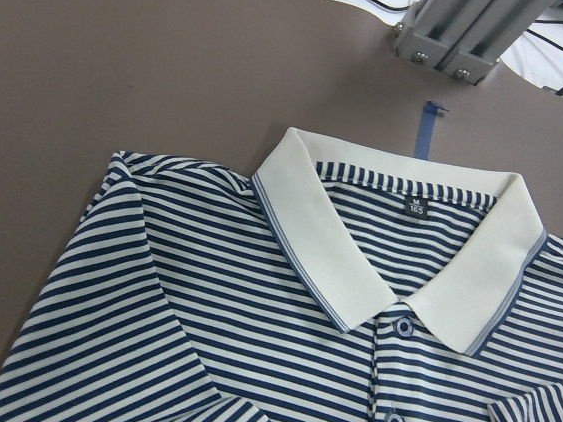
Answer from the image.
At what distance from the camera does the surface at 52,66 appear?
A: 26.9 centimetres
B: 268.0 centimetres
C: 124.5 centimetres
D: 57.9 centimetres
A
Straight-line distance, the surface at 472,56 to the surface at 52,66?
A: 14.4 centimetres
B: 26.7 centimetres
B
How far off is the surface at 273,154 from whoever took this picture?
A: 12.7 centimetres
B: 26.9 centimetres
B
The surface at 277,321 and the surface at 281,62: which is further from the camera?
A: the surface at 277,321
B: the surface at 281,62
B
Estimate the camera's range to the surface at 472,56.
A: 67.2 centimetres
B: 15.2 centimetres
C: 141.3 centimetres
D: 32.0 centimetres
D
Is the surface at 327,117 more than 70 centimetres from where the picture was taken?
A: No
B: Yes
A
